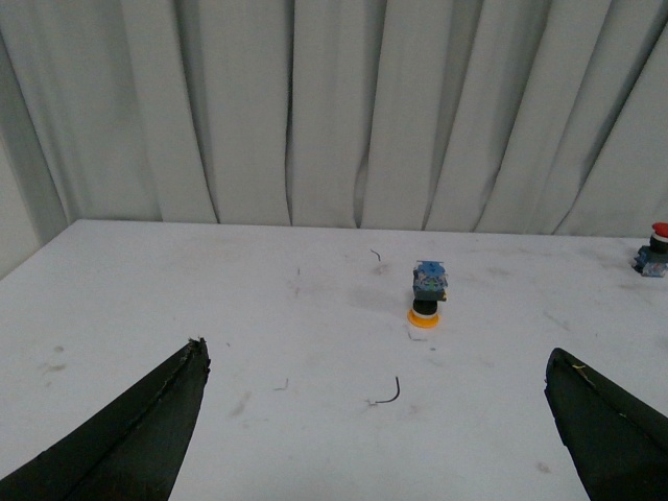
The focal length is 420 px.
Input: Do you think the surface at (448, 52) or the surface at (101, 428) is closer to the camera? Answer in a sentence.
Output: Between the surface at (448, 52) and the surface at (101, 428), the one more in the foreground is the surface at (101, 428).
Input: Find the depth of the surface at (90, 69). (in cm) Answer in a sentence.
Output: The surface at (90, 69) sits 55.1 centimetres from the camera.
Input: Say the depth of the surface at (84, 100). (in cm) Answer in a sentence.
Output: The camera is separated from the surface at (84, 100) by 57.5 centimetres.
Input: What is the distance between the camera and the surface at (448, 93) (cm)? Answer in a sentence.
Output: Relative to the camera, the surface at (448, 93) sits at a depth of 57.6 centimetres.
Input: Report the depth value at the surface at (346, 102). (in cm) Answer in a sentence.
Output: From the lens, the surface at (346, 102) is about 57.6 centimetres away.
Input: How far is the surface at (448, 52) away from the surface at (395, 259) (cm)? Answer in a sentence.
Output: The actual distance between the surface at (448, 52) and the surface at (395, 259) is close to 29.2 centimetres.
